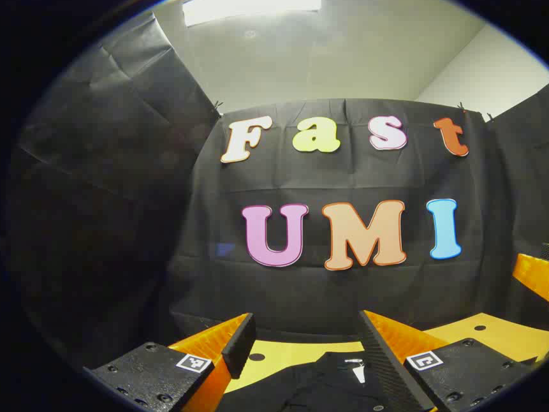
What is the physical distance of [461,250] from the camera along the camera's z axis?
0.553 m

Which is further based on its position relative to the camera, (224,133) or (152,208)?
(224,133)

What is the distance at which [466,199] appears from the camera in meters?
0.586

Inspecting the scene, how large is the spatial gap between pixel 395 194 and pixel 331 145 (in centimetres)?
38.8

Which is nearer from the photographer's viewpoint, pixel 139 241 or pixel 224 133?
pixel 139 241

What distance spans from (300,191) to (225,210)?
0.371m

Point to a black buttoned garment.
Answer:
(326, 397)

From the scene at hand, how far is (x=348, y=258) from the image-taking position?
699mm

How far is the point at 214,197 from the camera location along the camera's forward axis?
3.260 feet

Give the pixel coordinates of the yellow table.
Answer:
(491, 336)

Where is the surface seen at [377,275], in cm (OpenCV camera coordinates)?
(38.1, 30.0, 64.7)

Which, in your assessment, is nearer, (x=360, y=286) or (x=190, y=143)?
(x=360, y=286)

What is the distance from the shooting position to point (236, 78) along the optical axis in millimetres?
1888

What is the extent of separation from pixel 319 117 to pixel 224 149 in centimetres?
54.8

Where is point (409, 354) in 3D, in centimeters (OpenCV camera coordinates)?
(6.5, 8.6, 5.7)

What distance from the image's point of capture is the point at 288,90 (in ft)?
7.016

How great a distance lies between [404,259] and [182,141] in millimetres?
1144

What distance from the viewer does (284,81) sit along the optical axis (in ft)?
6.457

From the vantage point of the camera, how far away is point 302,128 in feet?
3.134
